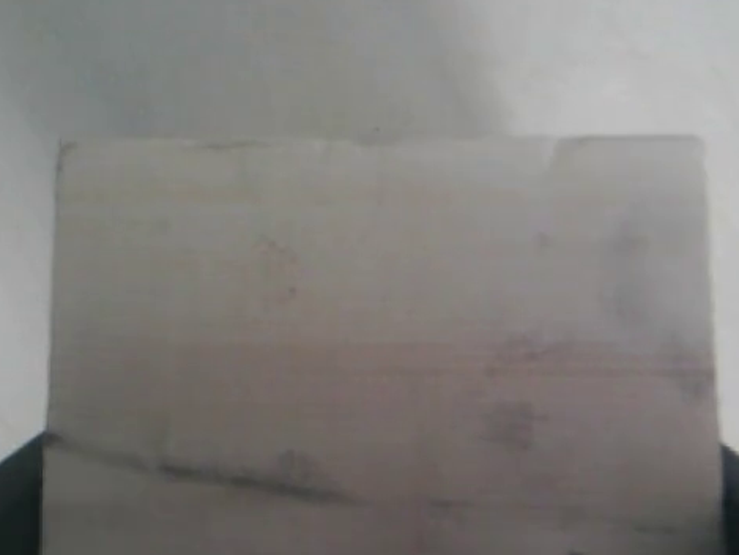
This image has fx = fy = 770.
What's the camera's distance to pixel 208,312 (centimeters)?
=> About 8.4 cm
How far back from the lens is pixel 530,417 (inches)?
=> About 3.2 in
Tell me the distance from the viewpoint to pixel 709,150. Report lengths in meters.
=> About 0.180 m
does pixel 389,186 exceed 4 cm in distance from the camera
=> Yes
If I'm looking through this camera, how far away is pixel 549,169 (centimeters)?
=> About 8.5 cm
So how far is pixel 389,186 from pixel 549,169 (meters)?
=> About 0.018 m
